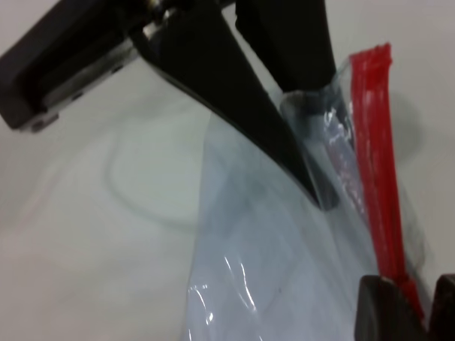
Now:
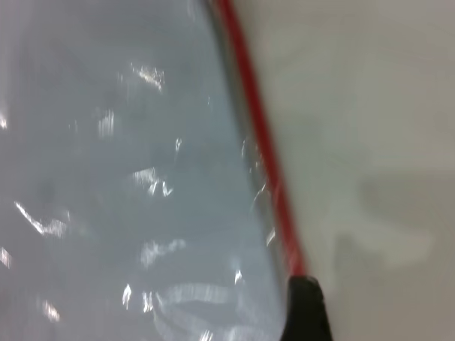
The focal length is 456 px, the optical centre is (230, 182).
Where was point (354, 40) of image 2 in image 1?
out of view
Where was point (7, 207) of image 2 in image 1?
[226, 291]
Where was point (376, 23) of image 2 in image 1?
out of view
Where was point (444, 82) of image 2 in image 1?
out of view
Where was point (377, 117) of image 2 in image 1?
out of view
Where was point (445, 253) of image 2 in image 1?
out of view
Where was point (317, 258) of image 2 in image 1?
out of view
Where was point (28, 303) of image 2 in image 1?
out of view
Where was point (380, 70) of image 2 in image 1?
out of view
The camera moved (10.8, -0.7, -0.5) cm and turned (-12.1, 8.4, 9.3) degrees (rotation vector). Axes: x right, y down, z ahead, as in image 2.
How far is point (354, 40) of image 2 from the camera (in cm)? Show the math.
In image 1: out of view, so can't triangulate
Depth ≈ 26.2 cm
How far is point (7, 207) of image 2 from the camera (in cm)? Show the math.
In image 1: (226, 291)
Lens distortion: small
With the camera's turn undone = (226, 291) rotated by (12.1, -8.4, -9.3) degrees = (169, 198)
Shift in x = 169 − 7 = 162 px
Pixels from centre = 169 − 230 = -61 px
Depth = (focal length × move right − pixels from centre × move ahead) ÷ shift = (456 × 10.8 − (-61) × (-0.5)) ÷ 162 = (4924.8 − 30.5) ÷ 162 = 4894.3 ÷ 162 = 30.2 cm
